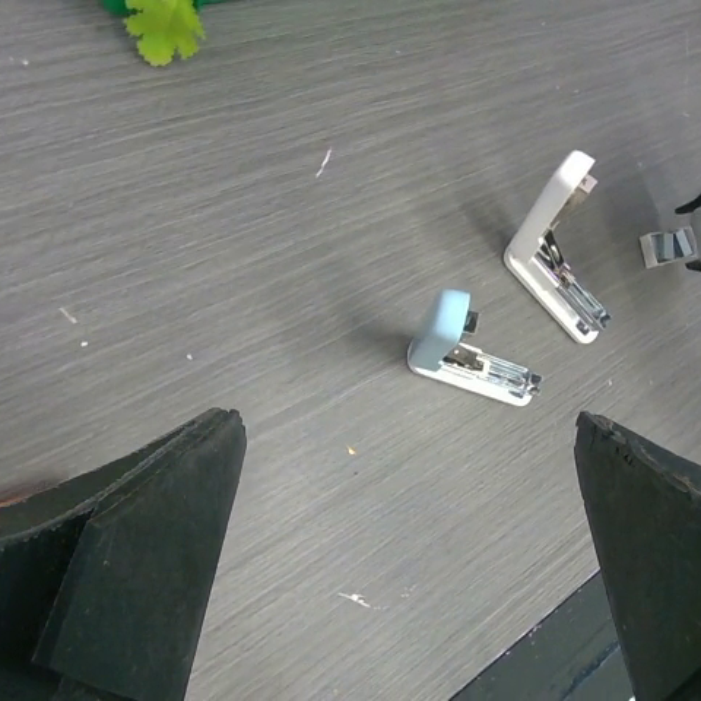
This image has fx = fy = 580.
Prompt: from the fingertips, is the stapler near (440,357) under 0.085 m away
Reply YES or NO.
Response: NO.

